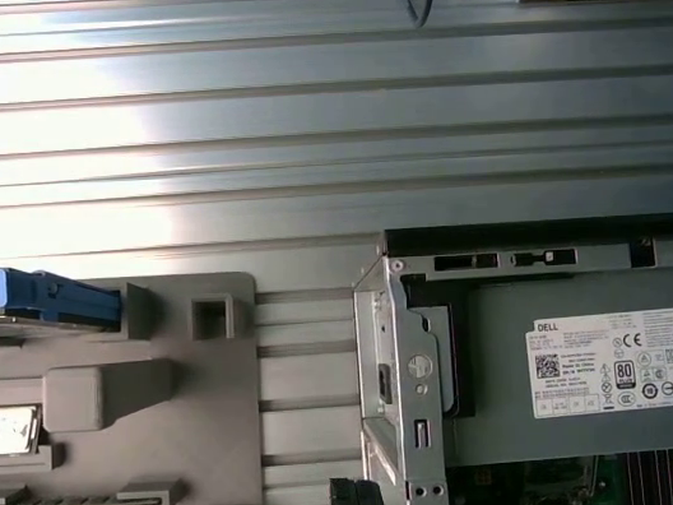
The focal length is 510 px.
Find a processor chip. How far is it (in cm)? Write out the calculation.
Pixel: (13, 429)
Edge pixels: (11, 406), (11, 454)
Span in pixels = 454 - 406 = 48 px
Physical span ≈ 3.4 cm
Distance from the camera = focal length × physical span / span in pixels = 510 × 3.4 / 48 = 36.1 cm
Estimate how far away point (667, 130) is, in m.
0.39
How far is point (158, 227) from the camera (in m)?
0.38
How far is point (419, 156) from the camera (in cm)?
38.5
